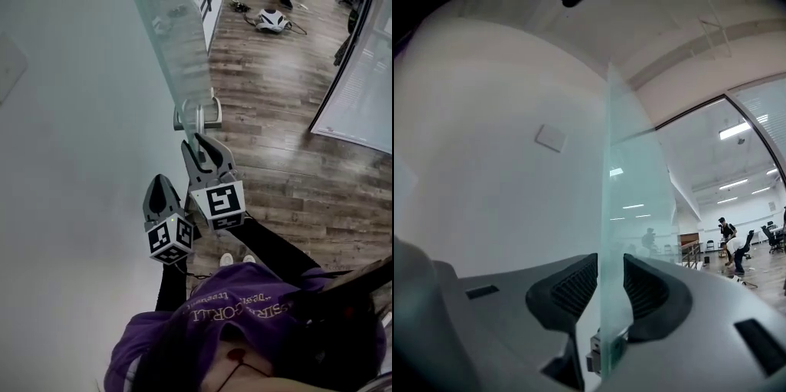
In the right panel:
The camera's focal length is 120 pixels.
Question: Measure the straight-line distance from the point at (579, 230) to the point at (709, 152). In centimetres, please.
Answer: 432.0 cm.

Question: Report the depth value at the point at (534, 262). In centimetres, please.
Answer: 25.1 cm.

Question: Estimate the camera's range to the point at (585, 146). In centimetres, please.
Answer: 44.4 cm.

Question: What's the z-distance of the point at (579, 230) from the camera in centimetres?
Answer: 34.5 cm.

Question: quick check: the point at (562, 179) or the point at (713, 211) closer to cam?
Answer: The point at (562, 179).

